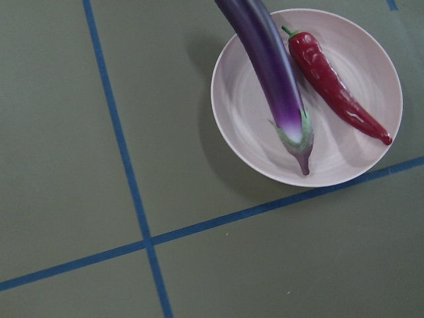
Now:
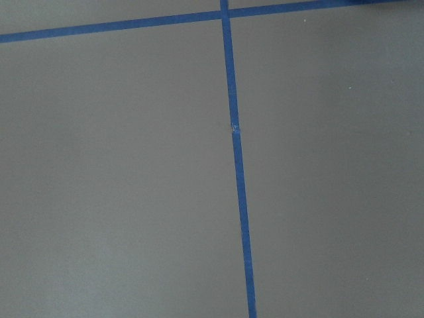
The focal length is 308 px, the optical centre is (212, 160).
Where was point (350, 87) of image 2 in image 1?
[287, 292]
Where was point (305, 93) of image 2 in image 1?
[244, 308]
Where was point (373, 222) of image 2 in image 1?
out of view
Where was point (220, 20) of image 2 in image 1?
[144, 250]
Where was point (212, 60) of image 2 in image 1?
[143, 292]
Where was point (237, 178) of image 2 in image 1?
out of view
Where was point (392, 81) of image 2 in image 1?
[327, 276]
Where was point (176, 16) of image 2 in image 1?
[100, 254]
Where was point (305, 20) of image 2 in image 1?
[227, 234]
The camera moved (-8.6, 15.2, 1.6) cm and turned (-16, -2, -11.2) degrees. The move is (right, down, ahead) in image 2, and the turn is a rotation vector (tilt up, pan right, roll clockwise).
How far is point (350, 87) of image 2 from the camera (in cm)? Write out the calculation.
Match in image 1: (287, 292)
Lens distortion: small
Without the rotation = (287, 292) rotated by (16, 2, 11.2) degrees = (275, 212)
Disparity in y = 212 − 87 = 125 px
Pixels from centre = 212 − 160 = 52 px
Depth = (focal length × move down − pixels from centre × move ahead) / disparity = (308 × 15.2 − 52 × 1.6) / 125 = (4681.6 − 83.2) / 125 = 4598.4 / 125 = 36.8 cm
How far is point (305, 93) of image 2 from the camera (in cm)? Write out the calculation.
Match in image 1: (244, 308)
Lens distortion: small
Without the rotation = (244, 308) rotated by (16, 2, 11.2) degrees = (233, 217)
Disparity in y = 217 − 93 = 124 px
Pixels from centre = 217 − 160 = 57 px
Depth = (focal length × move down − pixels from centre × move ahead) / disparity = (308 × 15.2 − 57 × 1.6) / 124 = (4681.6 − 91.2) / 124 = 4590.4 / 124 = 37.0 cm
